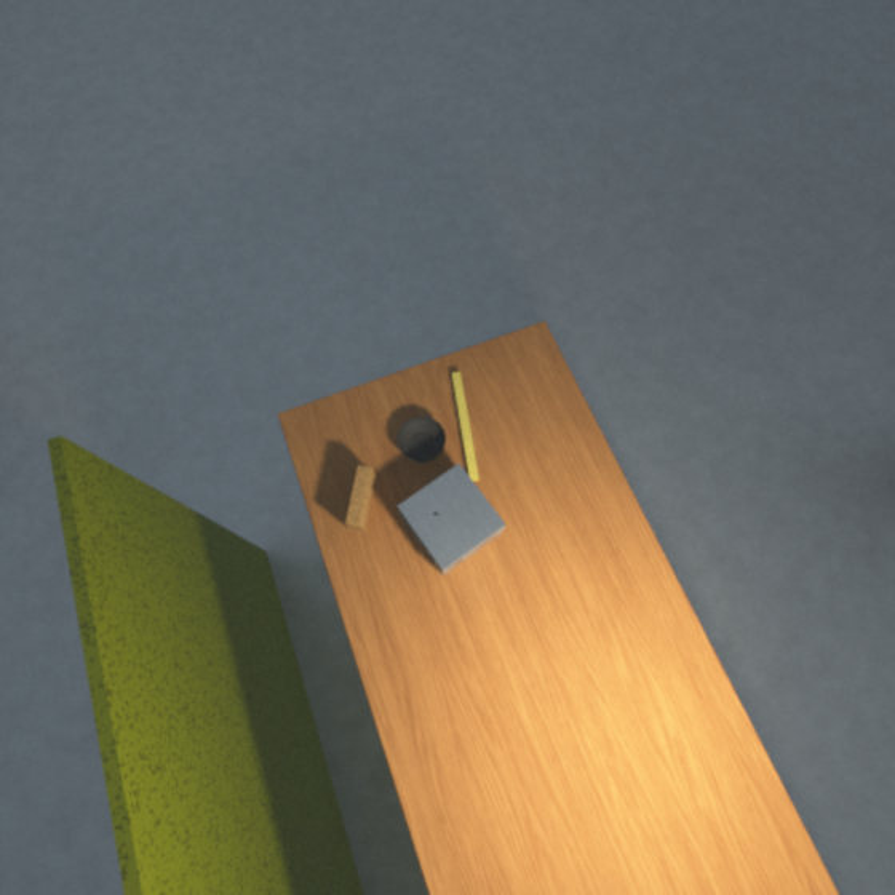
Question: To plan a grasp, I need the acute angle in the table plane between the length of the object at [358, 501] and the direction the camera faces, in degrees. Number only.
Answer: 9

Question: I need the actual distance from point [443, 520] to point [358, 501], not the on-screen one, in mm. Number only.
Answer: 140

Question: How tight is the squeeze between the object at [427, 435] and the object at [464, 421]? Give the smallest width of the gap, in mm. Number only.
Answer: 31

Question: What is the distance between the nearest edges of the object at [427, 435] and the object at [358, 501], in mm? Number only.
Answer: 58

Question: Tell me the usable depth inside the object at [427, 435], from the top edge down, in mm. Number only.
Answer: 22

